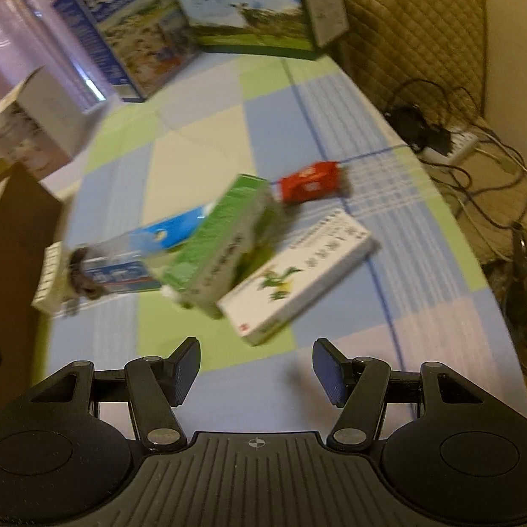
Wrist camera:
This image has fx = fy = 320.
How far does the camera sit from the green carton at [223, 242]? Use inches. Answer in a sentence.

The green carton at [223, 242] has a depth from the camera of 9.5 in.

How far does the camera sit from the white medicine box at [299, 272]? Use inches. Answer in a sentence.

The white medicine box at [299, 272] has a depth from the camera of 9.4 in.

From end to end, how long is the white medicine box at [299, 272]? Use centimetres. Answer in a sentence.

The length of the white medicine box at [299, 272] is about 12.8 cm.

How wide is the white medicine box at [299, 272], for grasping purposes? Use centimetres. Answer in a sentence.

A gripper closing on the white medicine box at [299, 272] needs an opening of about 4.7 cm.

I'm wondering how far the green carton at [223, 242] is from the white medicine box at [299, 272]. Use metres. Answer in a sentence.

In the real scene, the white medicine box at [299, 272] and the green carton at [223, 242] are separated by 0.062 m, point to point.

